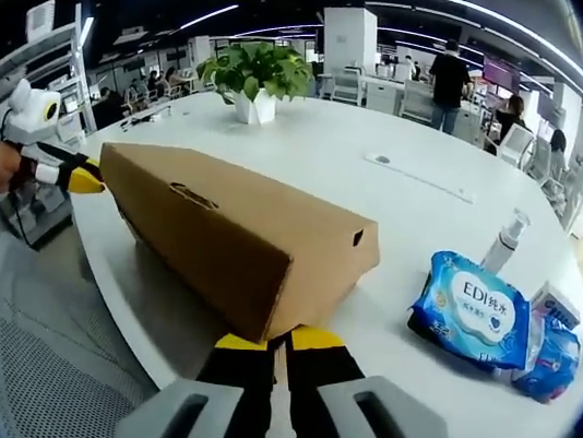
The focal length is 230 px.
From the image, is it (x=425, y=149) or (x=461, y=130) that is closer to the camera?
(x=425, y=149)

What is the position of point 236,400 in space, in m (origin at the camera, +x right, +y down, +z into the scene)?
(-0.014, 0.050, 0.048)

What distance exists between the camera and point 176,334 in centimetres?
19.9

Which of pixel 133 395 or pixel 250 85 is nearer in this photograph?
pixel 133 395

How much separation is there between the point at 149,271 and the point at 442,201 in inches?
20.87

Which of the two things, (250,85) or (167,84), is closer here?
(250,85)

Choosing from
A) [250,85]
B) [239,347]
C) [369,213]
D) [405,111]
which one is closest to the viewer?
[239,347]

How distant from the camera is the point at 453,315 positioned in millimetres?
178

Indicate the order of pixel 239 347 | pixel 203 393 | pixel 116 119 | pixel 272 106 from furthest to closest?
pixel 116 119 > pixel 272 106 > pixel 239 347 > pixel 203 393

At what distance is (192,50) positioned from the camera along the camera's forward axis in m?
5.026

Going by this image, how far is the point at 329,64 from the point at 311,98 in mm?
4734

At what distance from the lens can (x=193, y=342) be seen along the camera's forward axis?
19.5 cm

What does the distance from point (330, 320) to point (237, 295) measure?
168 mm

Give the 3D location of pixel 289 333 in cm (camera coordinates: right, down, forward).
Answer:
(0.0, 5.1, 9.3)

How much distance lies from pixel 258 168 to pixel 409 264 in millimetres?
346

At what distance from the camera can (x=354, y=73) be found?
2702 mm

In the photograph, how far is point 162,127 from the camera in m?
0.828

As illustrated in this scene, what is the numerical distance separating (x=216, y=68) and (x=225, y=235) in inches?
29.01

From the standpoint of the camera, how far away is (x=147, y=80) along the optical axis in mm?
4624

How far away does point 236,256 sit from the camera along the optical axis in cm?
8.5

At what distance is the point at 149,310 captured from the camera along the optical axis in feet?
0.709

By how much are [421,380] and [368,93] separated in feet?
10.741

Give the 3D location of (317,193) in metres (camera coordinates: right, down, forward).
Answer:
(0.045, -0.044, 0.401)
